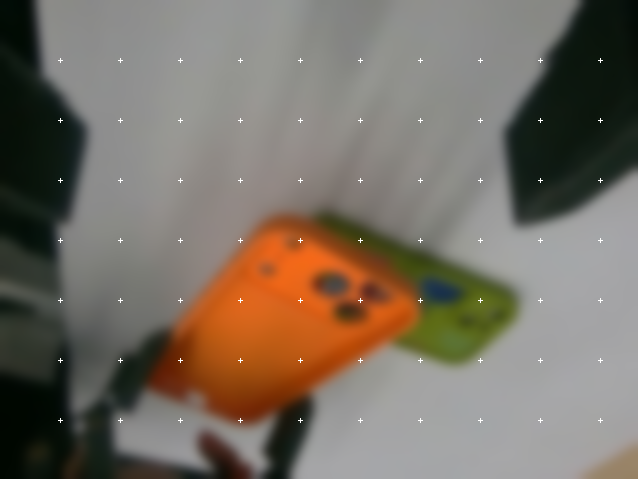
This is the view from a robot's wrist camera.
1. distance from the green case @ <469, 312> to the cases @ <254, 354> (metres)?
0.140 meters
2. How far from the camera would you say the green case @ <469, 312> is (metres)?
0.274 meters
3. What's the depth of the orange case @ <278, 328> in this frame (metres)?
0.208 meters
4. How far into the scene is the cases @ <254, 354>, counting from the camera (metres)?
0.224 meters
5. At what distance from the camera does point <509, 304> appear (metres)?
0.265 meters
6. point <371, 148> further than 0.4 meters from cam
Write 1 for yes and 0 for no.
0
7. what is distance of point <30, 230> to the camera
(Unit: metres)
0.374 meters
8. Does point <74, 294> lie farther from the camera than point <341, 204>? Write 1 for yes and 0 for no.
1
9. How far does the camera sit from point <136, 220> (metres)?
0.276 meters
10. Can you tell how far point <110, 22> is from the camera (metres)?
0.203 meters
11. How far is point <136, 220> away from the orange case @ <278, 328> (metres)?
0.129 meters
